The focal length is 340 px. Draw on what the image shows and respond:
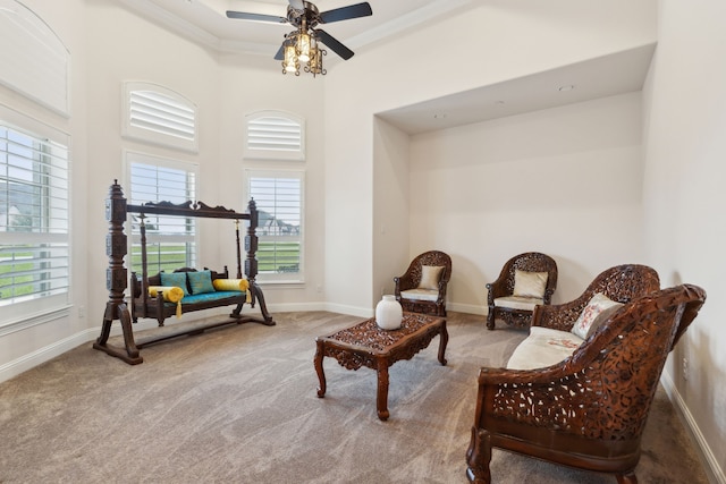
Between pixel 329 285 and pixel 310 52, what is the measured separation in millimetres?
3539

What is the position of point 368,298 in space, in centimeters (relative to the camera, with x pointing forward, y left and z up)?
(513, -8, -86)

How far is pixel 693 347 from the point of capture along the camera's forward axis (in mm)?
2154

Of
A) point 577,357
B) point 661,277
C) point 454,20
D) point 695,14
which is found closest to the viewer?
point 577,357

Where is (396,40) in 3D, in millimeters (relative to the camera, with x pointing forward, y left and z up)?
(4723, -466, 2814)

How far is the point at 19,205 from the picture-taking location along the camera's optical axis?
3025mm

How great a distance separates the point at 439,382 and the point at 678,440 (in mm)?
1507

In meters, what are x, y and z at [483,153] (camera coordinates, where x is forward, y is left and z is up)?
(5.20, -1.86, 1.36)

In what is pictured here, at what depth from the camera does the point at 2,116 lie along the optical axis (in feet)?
9.29

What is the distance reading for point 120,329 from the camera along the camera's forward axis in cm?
421

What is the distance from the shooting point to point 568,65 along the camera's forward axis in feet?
11.5

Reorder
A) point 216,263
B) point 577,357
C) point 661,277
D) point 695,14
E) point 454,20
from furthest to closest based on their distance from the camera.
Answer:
point 216,263 → point 454,20 → point 661,277 → point 695,14 → point 577,357

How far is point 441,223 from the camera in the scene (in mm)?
5586

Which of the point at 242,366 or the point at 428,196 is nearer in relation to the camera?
the point at 242,366

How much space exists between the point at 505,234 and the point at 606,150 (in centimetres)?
162

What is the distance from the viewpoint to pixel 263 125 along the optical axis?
531cm

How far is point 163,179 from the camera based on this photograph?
15.1ft

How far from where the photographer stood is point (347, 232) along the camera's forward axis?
5312 mm

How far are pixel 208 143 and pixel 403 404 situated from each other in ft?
14.8

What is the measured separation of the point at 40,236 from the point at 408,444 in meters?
3.79

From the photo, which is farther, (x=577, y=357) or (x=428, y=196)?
(x=428, y=196)

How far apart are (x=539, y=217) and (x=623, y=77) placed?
6.06 feet

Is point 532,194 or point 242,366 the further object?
point 532,194
